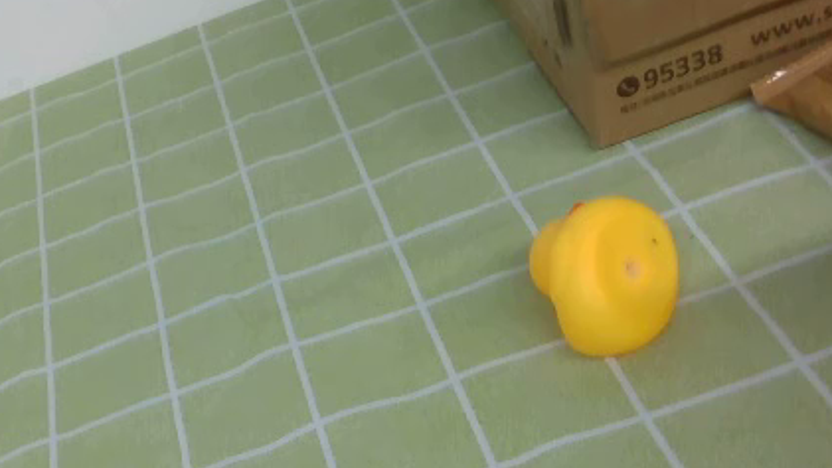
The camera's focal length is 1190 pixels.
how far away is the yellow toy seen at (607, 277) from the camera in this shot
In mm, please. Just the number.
365

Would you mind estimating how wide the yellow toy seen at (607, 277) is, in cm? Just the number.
4.2

